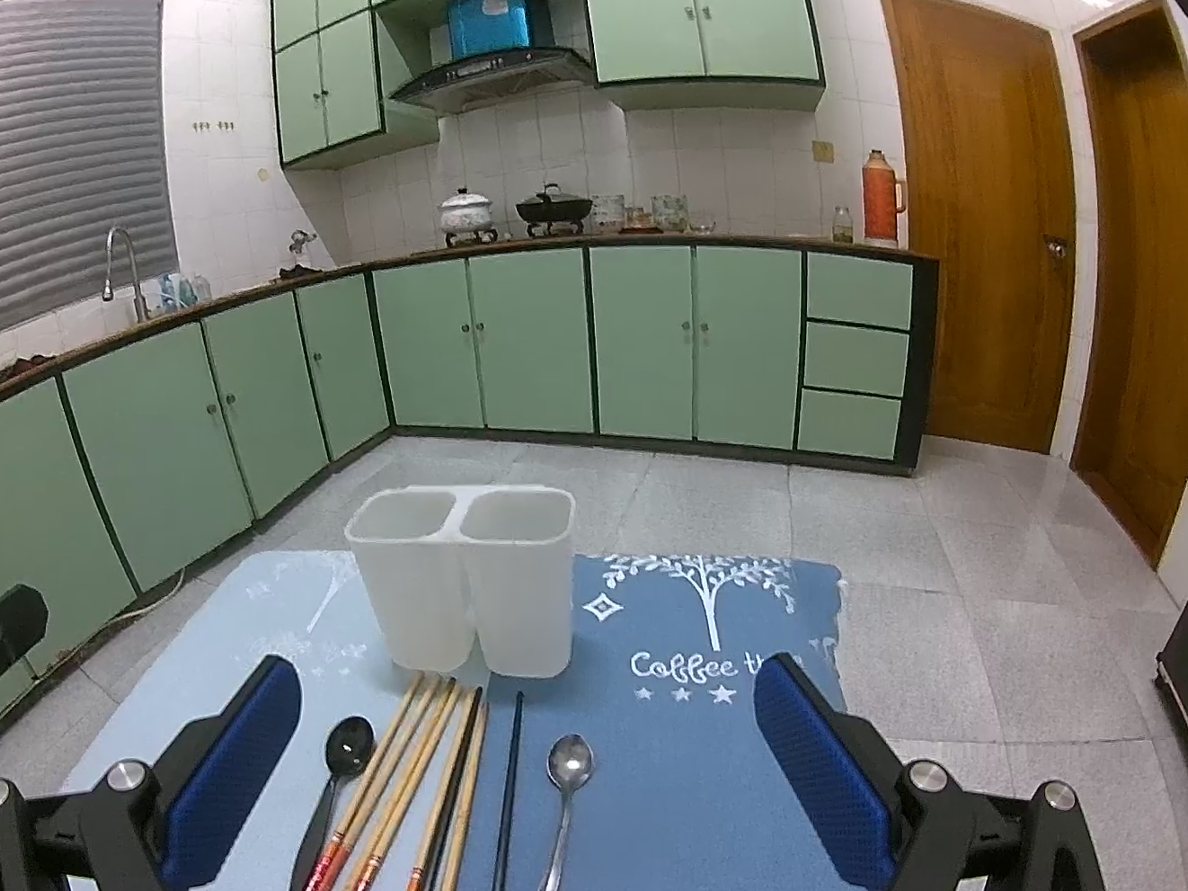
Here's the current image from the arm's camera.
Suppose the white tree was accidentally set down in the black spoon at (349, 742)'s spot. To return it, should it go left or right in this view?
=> right
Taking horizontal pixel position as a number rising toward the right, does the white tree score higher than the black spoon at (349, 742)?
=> yes
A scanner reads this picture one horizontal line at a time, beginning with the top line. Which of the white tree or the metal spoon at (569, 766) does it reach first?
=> the white tree
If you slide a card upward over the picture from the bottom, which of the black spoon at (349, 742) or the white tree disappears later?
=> the white tree
